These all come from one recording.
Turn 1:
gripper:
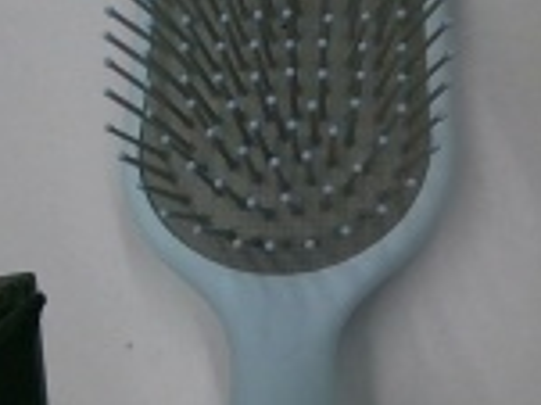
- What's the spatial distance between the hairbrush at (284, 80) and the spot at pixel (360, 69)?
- 1.6 centimetres
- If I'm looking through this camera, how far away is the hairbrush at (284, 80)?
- 16.1 centimetres
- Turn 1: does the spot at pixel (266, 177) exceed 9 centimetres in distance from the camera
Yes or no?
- Yes
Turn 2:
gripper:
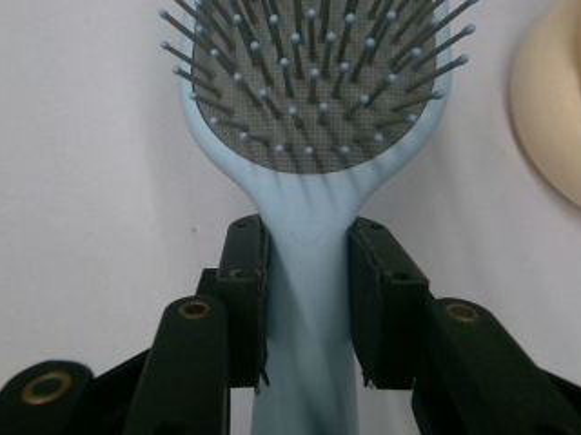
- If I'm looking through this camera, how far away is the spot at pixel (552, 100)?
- 13.9 centimetres
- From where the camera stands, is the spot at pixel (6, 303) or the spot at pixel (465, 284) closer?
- The spot at pixel (6, 303)
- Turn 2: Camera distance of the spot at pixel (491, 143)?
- 16.1 centimetres
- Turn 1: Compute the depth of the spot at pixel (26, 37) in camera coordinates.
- 20.4 centimetres
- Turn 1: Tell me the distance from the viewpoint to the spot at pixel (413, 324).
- 16.5 centimetres
